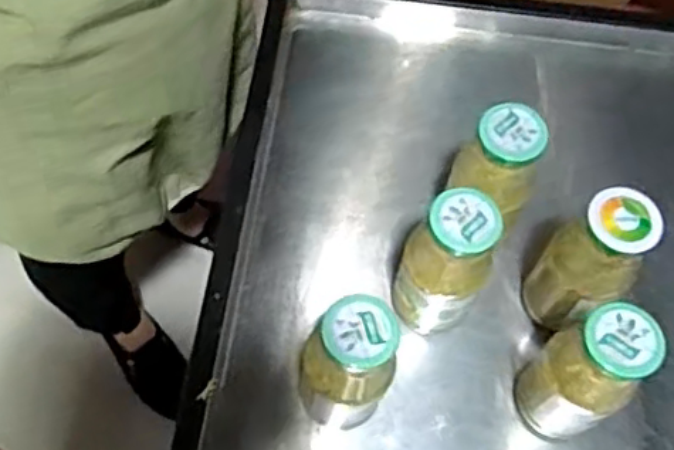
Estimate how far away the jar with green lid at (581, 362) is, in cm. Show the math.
Edge pixels: (519, 417), (660, 326)
True size: about 12.1 cm
Apparent size = sqrt((660 - 519)^2 + (417 - 326)^2) = 168 px
Focal length: about 810 px
Distance from the camera = focal length * true size / apparent size = 810 * 12.1 / 168 = 58.3 cm
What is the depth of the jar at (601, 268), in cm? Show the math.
Edge pixels: (528, 317), (656, 203)
True size: about 13.3 cm
Apparent size = sqrt((656 - 528)^2 + (317 - 203)^2) = 171 px
Distance from the camera = focal length * true size / apparent size = 810 * 13.3 / 171 = 63.0 cm
